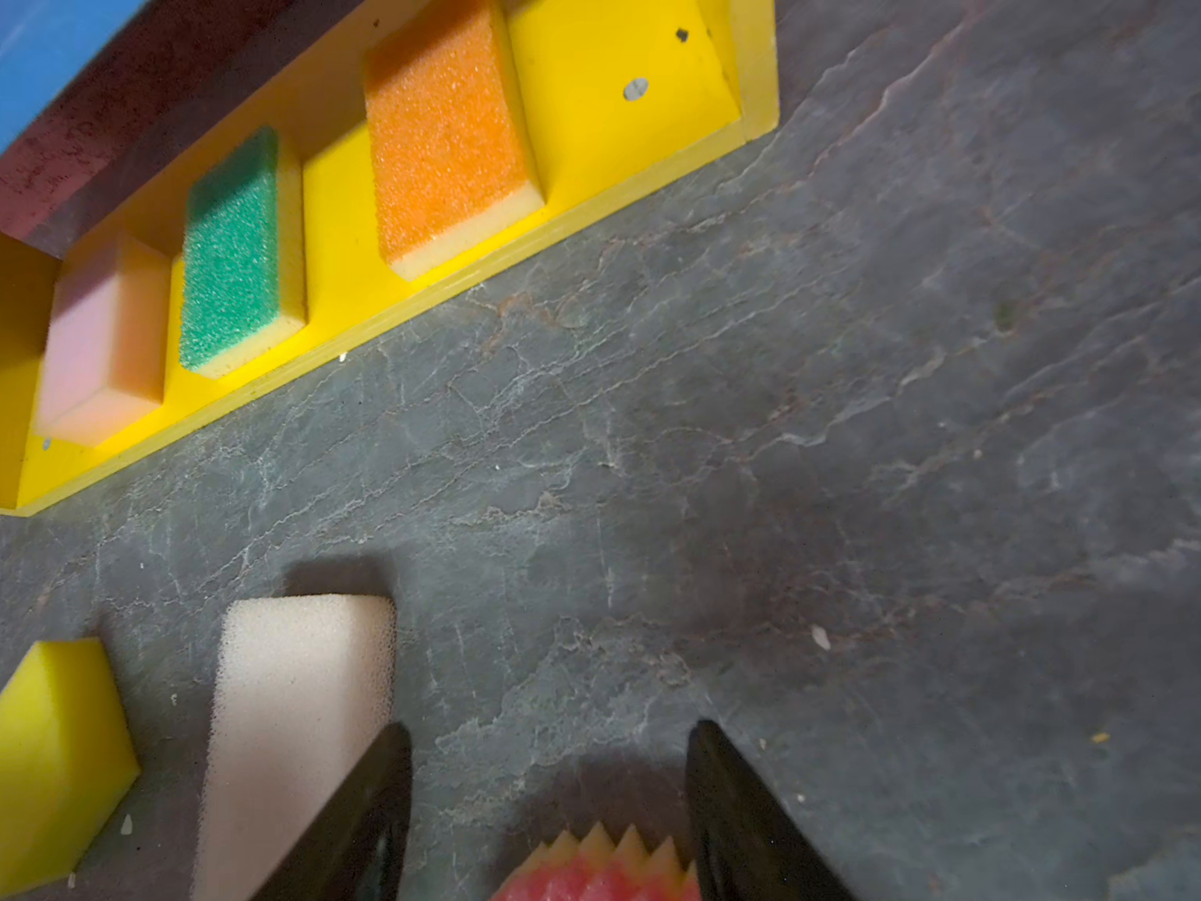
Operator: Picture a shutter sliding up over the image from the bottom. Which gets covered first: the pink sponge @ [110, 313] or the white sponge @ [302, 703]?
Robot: The white sponge.
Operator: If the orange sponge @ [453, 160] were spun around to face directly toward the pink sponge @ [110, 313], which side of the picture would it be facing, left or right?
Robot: Left.
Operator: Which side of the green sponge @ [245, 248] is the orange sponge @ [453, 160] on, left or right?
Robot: Right.
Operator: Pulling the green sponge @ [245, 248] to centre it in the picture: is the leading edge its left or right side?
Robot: Right.
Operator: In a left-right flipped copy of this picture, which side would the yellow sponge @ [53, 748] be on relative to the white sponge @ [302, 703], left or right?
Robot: Right.
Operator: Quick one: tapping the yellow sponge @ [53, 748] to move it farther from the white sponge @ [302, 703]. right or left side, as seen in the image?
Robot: Right.
